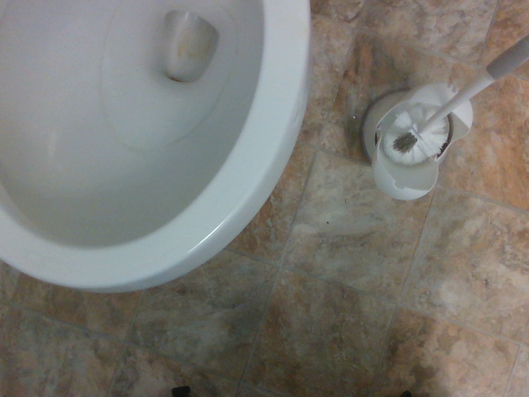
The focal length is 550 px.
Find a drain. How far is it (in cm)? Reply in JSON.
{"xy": [190, 41], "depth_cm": 78.8}
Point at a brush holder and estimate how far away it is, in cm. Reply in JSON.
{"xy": [408, 147], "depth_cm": 76.2}
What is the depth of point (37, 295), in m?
0.89
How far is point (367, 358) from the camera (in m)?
0.87
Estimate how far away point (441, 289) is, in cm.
86.4
